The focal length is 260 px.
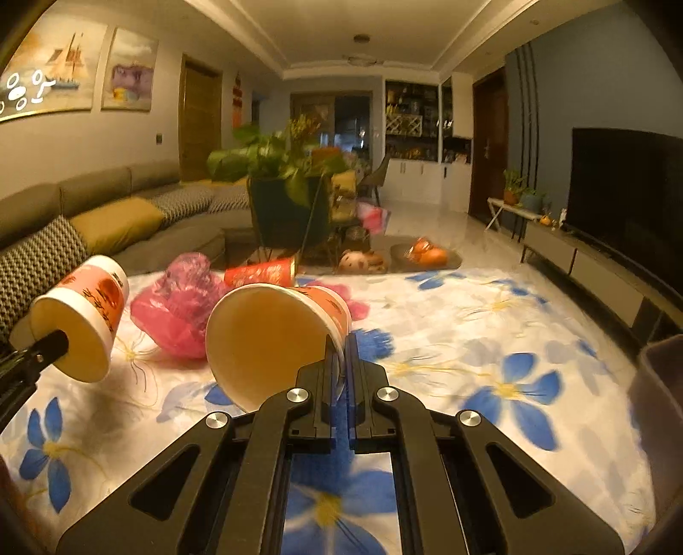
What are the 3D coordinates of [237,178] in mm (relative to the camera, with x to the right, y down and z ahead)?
(-195, -192, 450)

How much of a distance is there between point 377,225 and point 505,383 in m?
1.916

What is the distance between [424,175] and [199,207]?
3822 millimetres

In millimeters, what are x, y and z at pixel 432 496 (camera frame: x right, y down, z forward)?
(20, 47, 40)

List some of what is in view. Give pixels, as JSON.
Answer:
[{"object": "grey bin", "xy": [660, 410]}]

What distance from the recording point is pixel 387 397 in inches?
2.97

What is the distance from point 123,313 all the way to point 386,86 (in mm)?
5086

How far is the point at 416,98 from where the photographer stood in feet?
12.423

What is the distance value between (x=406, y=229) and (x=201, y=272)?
277.1cm

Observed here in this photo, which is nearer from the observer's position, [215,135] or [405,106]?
[215,135]

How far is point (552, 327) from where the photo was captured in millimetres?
220

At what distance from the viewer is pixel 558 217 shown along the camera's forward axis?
66.68 inches

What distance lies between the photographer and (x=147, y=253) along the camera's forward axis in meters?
1.000

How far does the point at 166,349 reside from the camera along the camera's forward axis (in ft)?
0.638

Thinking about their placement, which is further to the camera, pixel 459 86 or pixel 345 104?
pixel 345 104

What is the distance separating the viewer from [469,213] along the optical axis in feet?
12.489

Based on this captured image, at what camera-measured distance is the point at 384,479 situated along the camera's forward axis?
0.378 ft

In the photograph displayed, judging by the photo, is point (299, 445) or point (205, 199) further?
point (205, 199)
